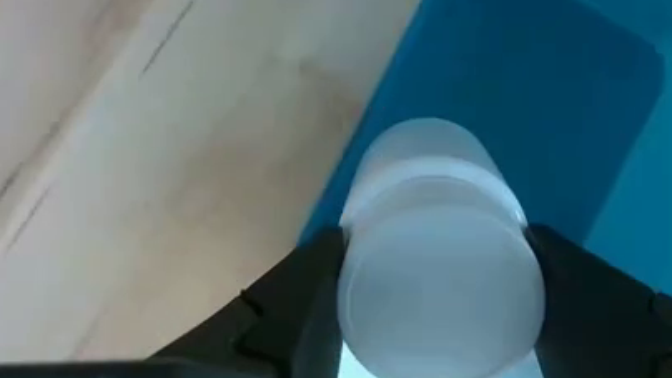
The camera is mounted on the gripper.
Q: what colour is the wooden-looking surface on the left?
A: it's a pale beige with some darker streaks.
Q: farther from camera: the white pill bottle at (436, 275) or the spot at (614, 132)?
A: The spot at (614, 132).
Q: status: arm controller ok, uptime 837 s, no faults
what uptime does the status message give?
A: 837 s
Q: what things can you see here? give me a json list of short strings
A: ["white round-topped container", "black gripper fingers", "blue surface", "pale wood-look surface"]
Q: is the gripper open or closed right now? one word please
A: closed
